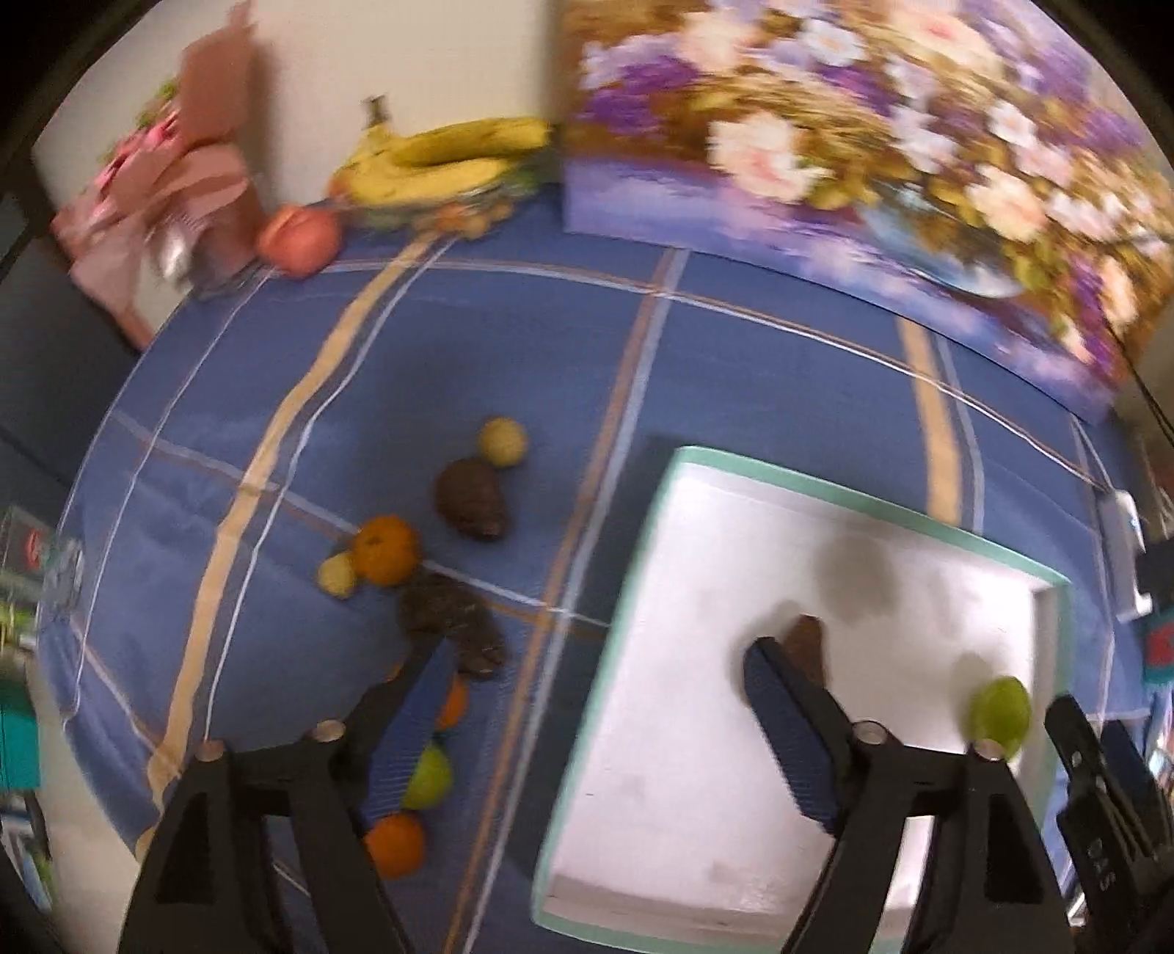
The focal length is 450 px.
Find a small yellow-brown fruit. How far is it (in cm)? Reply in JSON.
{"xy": [503, 442], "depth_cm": 22.6}
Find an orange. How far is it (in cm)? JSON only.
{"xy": [385, 548], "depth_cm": 19.9}
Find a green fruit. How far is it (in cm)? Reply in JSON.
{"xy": [430, 783], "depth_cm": 15.6}
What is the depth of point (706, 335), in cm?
26.9
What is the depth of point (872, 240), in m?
0.246
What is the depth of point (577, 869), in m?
0.160
